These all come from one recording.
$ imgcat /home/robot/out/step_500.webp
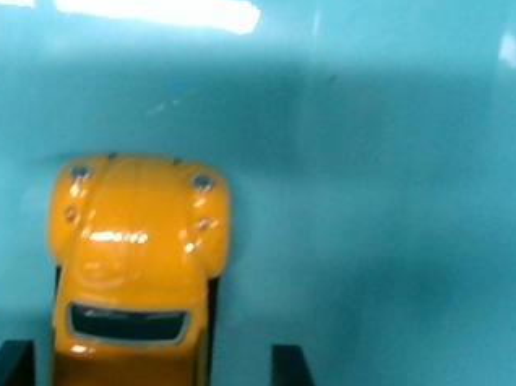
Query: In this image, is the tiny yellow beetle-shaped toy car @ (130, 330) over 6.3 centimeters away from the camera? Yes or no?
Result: Yes
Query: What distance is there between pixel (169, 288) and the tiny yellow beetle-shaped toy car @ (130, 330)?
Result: Roughly 1.4 centimeters
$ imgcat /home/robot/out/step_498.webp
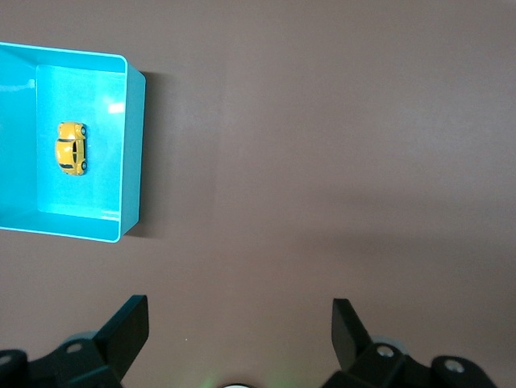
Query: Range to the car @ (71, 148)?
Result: Roughly 60.8 centimeters
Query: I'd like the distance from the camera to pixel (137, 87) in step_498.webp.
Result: Roughly 56.6 centimeters
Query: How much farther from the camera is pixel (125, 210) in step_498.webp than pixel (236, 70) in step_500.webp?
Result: 39.7 centimeters
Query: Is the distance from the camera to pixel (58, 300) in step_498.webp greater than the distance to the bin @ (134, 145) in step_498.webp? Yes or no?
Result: Yes
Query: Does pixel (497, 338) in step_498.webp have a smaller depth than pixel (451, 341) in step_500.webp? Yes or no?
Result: No
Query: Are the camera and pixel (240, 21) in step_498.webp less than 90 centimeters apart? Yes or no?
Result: Yes
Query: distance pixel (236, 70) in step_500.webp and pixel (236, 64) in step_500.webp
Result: Roughly 0.2 centimeters
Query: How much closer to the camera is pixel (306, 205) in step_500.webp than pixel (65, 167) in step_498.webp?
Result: 42.9 centimeters
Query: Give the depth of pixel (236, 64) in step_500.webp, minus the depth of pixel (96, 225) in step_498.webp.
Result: -44.8 centimeters
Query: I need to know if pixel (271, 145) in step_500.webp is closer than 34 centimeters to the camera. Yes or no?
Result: Yes
